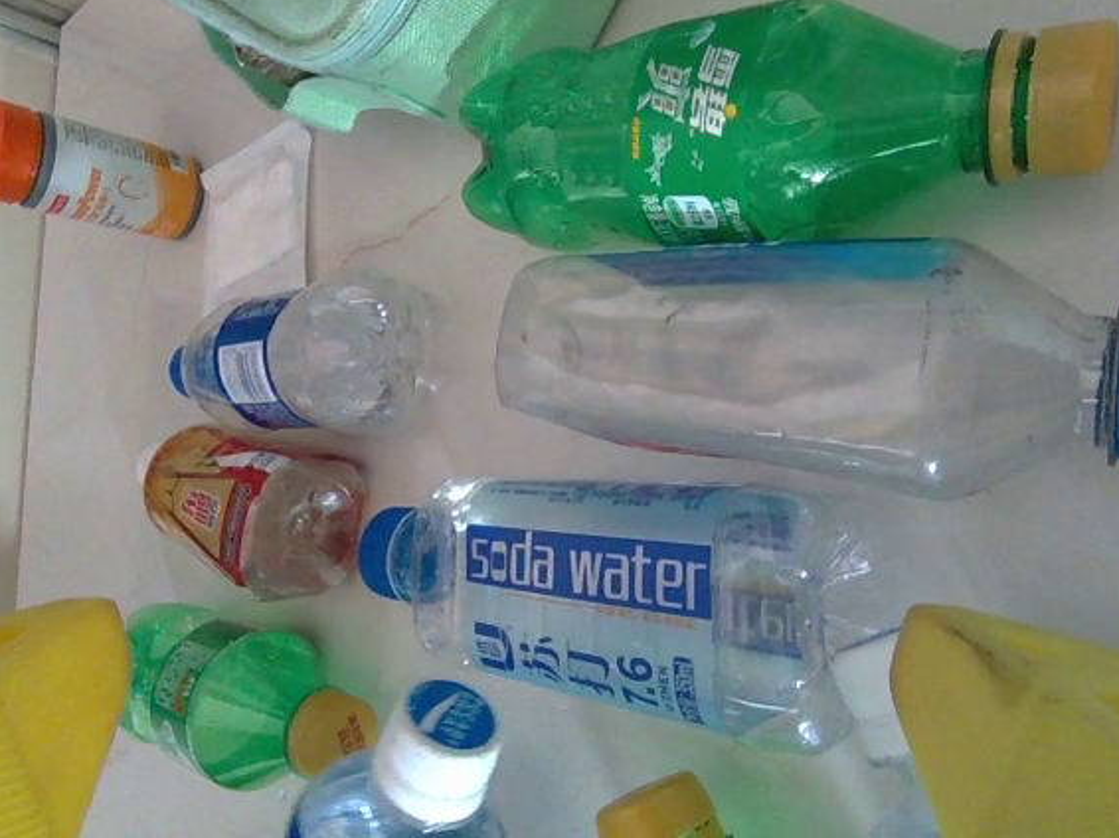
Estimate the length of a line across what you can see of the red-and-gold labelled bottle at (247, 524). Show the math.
Physical size ≈ 5.5 cm
Edge pixels: (234, 581), (268, 441)
Size in the image = √((268 - 234)² + (581 - 441)²) = 144 px
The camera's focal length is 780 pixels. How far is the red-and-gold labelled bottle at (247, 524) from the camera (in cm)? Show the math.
Distance from the camera = focal length · physical size / size in the image = 780 · 5.5 / 144 = 29.8 cm
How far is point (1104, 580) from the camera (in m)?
0.168
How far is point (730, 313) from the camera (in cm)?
17.6
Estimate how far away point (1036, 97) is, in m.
0.149
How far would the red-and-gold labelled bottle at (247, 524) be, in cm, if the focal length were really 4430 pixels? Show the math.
Distance from the camera = focal length · physical size / size in the image = 4430 · 5.5 / 144 = 169.2 cm
